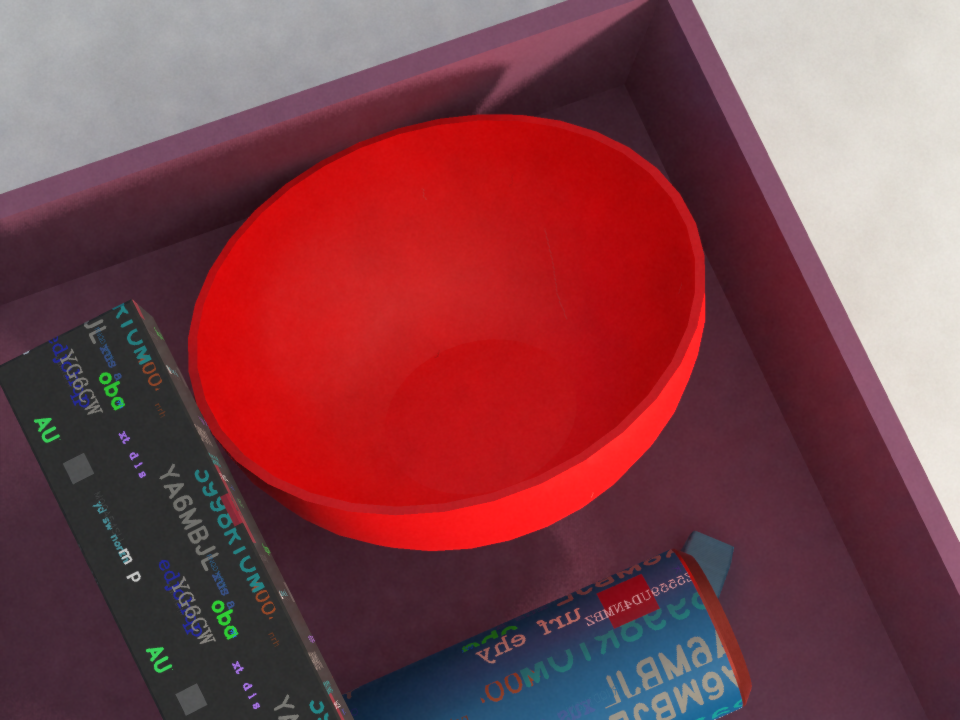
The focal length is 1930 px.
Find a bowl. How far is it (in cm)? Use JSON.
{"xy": [451, 330], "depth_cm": 66.5}
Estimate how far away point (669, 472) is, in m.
0.663
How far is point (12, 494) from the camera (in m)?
0.637
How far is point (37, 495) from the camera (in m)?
0.638
